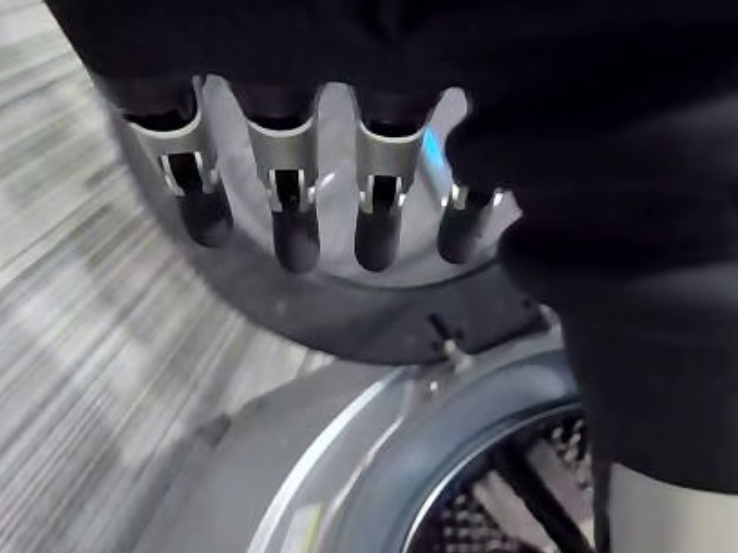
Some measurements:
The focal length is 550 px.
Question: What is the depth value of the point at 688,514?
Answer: 3.2 inches

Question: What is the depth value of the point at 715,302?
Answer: 2.4 inches

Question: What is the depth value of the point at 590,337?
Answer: 3.0 inches

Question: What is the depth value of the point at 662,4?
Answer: 2.0 inches

